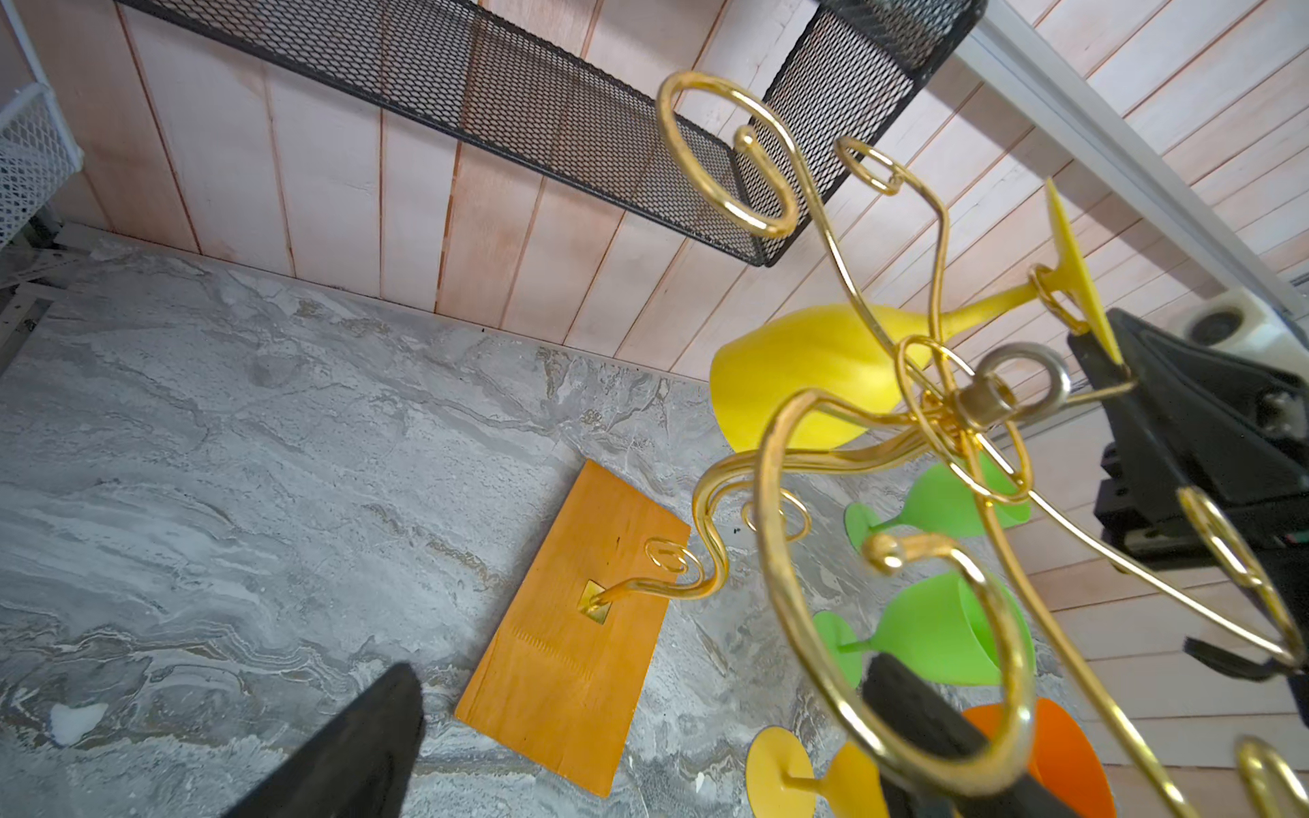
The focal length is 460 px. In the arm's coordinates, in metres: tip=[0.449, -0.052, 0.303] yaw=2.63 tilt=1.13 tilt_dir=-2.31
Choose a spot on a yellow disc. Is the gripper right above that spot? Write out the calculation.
Yellow disc: at (779, 759)
Where the gripper would land: (458, 732)
Error right in the picture ≈ 0.265 m
Error up in the picture ≈ -0.015 m
Picture right, in the arm's axes = (cos(yaw), sin(yaw)) = (cos(2.63), sin(2.63)) = (-0.872, 0.490)
Picture up, in the arm's axes = (-sin(yaw), cos(yaw)) = (-0.490, -0.872)
Move = error right · picture right + error up · picture up = 0.265 · (-0.872, 0.490) + (-0.015) · (-0.490, -0.872) = (-0.224, 0.143) m
New position = tip + move = (0.449, -0.052) + (-0.224, 0.143) = (0.225, 0.091) m
Distance to move = √((-0.224)² + 0.143²) = 0.266 m
Lined up (within 0.02 m)? 0.266 ≥ 0.02, so no
